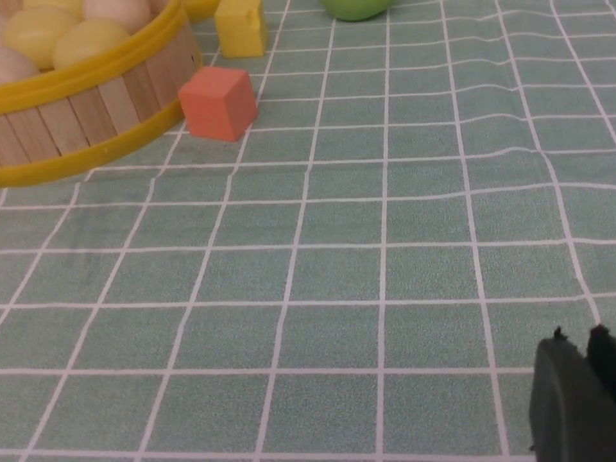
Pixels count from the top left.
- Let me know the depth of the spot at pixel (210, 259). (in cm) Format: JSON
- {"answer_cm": 33.0}
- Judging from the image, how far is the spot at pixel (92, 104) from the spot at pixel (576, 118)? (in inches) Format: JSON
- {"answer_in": 12.2}
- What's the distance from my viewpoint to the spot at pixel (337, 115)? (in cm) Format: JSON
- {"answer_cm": 41.2}
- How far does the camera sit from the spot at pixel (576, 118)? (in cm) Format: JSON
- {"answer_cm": 37.0}
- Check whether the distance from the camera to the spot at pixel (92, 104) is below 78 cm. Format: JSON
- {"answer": true}
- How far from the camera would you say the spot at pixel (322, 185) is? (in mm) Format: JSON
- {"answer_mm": 359}
